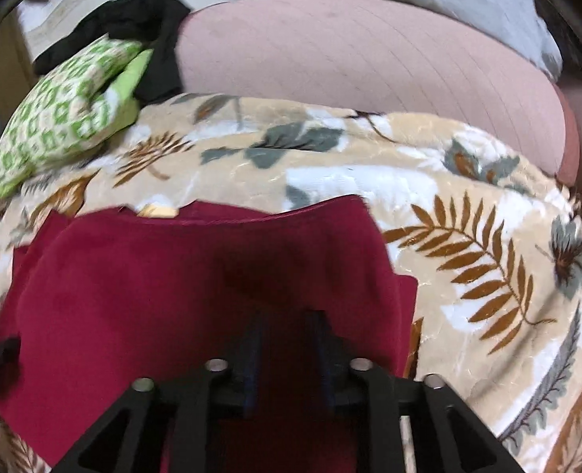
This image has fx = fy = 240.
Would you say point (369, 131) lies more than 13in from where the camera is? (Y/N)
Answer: N
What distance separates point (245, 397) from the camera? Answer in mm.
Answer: 63mm
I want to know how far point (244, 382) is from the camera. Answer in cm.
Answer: 6.8cm
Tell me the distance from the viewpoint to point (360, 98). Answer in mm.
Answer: 261mm
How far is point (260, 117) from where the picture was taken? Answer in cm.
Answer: 28.8cm
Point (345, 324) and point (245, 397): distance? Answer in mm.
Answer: 72mm
